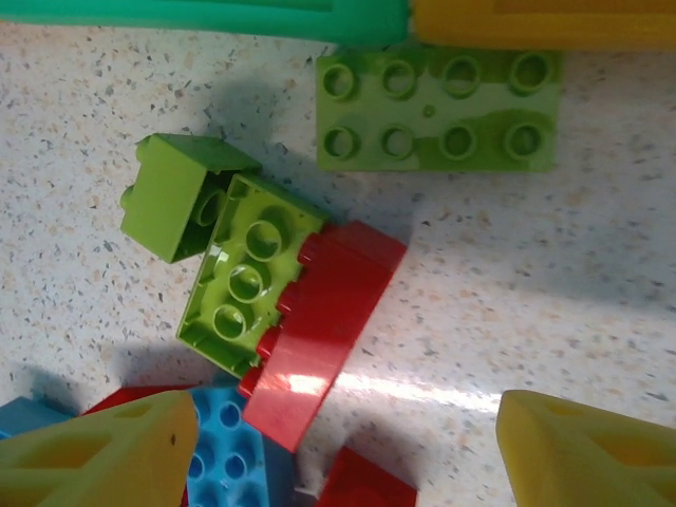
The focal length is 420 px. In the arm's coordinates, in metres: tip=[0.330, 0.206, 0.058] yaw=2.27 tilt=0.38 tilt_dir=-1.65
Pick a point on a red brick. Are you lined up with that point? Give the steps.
Red brick: pixel (322, 327)
Where the gripper would land: (384, 334)
Offset right in the image ≈ -0.011 m
Offset up in the image ≈ 0.013 m
Image right, in the arm's axes = (cos(yaw), sin(yaw)) = (cos(2.27), sin(2.27)) = (-0.644, 0.765)
Image up, in the arm's axes = (-sin(yaw), cos(yaw)) = (-0.765, -0.644)
Move = offset right · image right + offset up · image up = -0.011 · (-0.644, 0.765) + 0.013 · (-0.765, -0.644) = (-0.003, -0.017) m
New position = tip + move = (0.330, 0.206) + (-0.003, -0.017) = (0.327, 0.189) m
Length of the move = √((-0.003)² + (-0.017)²) = 0.017 m
Lined up (within 0.02 m)? 0.017 < 0.02, so yes
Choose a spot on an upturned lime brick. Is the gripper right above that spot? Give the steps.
Upturned lime brick: pixel (249, 278)
Where the gripper would land: (384, 334)
Offset right in the image ≈ -0.044 m
Offset up in the image ≈ 0.020 m
Image right, in the arm's axes = (cos(yaw), sin(yaw)) = (cos(2.27), sin(2.27)) = (-0.644, 0.765)
Image up, in the arm's axes = (-sin(yaw), cos(yaw)) = (-0.765, -0.644)
Move = offset right · image right + offset up · image up = -0.044 · (-0.644, 0.765) + 0.020 · (-0.765, -0.644) = (0.013, -0.047) m
New position = tip + move = (0.330, 0.206) + (0.013, -0.047) = (0.343, 0.159) m
Length of the move = √(0.013² + (-0.047)²) = 0.049 m
Lined up (within 0.02 m)? 0.049 ≥ 0.02, so no
